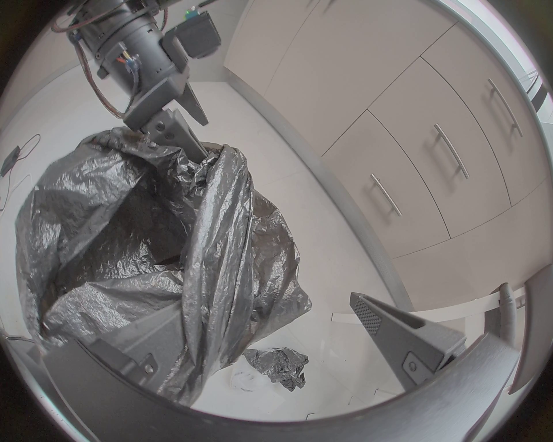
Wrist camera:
1. please estimate depth for the surface at (157, 129)
(1) 3.2 inches
(2) 5.9 inches
1
2. Using depth, how far is the surface at (399, 129) from the surface at (157, 129)?
(1) 11.7 inches
(2) 19.3 inches
(3) 7.0 inches
(4) 4.2 inches
2
3. closer to camera: the surface at (325, 105) or the surface at (399, 129)?
(1) the surface at (399, 129)
(2) the surface at (325, 105)
1
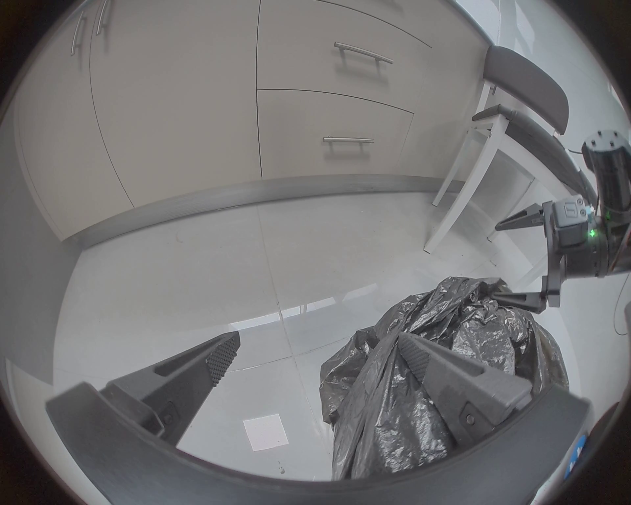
4. please estimate depth for the surface at (203, 208)
(1) 3.1 inches
(2) 5.7 inches
(3) 18.5 inches
(4) 10.2 inches
3
5. Using depth, how far is the surface at (316, 125) from the surface at (203, 208)?
(1) 16.2 inches
(2) 32.4 inches
1
6. closer to camera: the surface at (401, 198) or the surface at (180, 153)?
(1) the surface at (180, 153)
(2) the surface at (401, 198)
1
